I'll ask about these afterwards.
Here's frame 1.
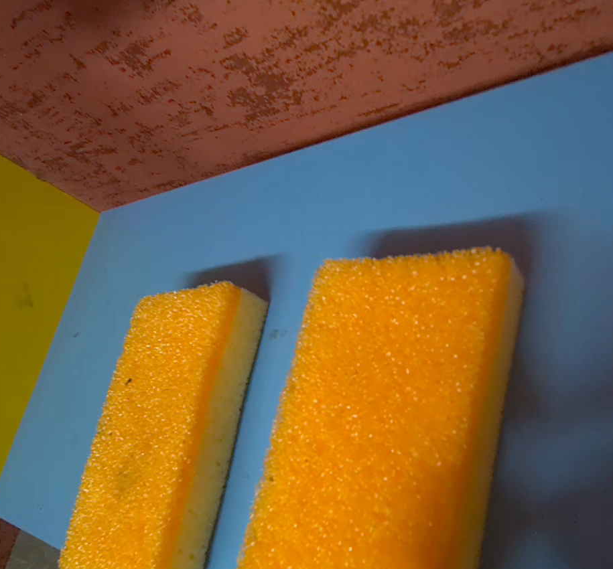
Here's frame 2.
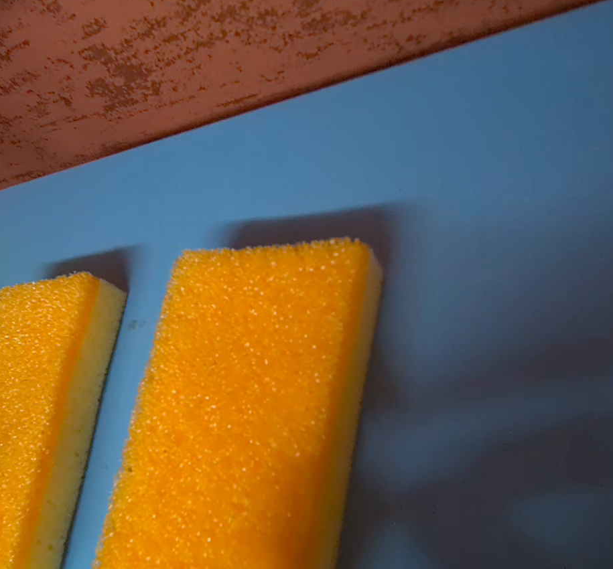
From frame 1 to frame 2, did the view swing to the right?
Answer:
Yes.
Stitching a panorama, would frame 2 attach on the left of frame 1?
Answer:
No.
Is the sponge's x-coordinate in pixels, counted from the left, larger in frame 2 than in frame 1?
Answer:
No.
